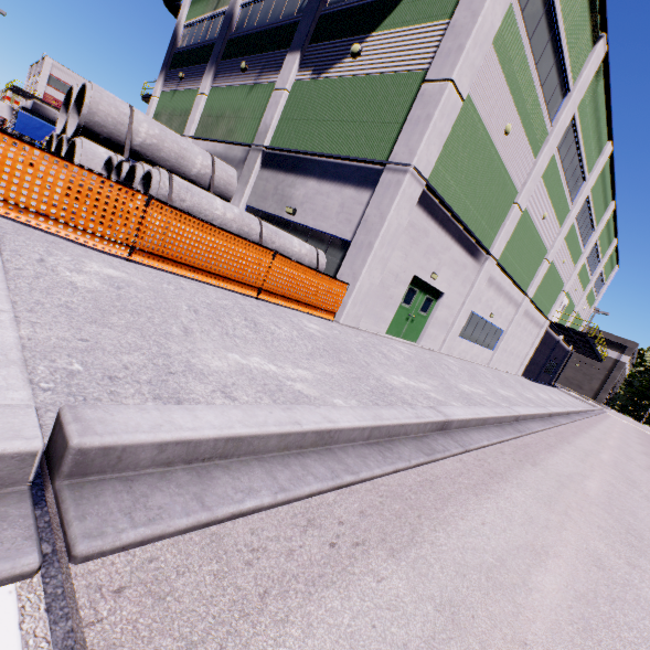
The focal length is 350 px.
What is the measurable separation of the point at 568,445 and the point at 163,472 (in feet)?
33.2

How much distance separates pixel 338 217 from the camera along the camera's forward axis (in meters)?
12.2

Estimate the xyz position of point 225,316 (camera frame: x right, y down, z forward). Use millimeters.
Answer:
(-1705, -145, 6073)

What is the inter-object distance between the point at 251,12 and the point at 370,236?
17.0 m

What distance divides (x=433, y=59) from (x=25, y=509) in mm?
13601

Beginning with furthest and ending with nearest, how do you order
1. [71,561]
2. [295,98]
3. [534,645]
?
[295,98]
[534,645]
[71,561]

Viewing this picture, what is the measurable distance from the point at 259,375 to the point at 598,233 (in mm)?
32846

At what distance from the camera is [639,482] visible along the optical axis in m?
8.15

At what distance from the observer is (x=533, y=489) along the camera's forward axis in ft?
15.0

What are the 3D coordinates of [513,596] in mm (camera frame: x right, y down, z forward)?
(1274, 1834, 2348)

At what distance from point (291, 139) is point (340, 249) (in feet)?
19.7

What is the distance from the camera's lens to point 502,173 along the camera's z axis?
14.4 metres

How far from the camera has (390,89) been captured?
11.7 meters

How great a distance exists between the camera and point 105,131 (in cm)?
1153

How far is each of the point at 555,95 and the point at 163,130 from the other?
1584cm

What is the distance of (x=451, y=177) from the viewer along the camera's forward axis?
40.1ft

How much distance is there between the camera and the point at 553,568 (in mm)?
2902

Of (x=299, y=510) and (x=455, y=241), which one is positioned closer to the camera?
(x=299, y=510)

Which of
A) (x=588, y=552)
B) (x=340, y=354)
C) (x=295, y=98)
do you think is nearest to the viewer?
(x=588, y=552)

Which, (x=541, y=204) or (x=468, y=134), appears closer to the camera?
(x=468, y=134)

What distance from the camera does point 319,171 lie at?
13.2 m

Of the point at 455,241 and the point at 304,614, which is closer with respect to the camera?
the point at 304,614

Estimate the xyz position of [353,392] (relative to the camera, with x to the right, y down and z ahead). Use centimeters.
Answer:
(49, 115, 596)
